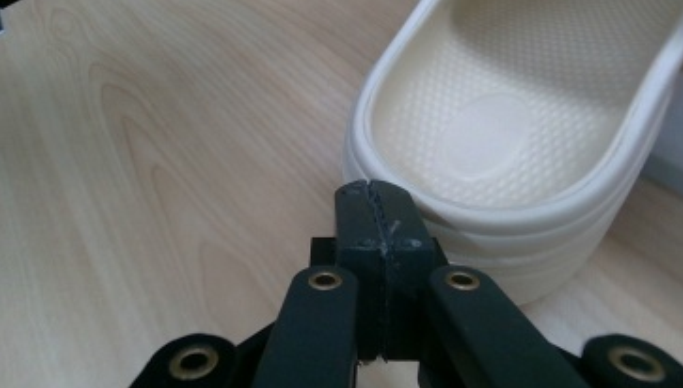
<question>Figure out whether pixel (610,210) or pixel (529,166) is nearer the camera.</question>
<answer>pixel (610,210)</answer>
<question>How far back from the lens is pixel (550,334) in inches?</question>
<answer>5.5</answer>
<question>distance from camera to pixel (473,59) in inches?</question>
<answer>6.5</answer>
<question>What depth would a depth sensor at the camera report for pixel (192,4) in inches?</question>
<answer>11.4</answer>
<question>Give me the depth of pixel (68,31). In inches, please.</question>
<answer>11.8</answer>
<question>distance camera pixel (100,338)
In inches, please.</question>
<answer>6.6</answer>
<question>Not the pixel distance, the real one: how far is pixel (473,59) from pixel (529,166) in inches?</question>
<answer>2.4</answer>
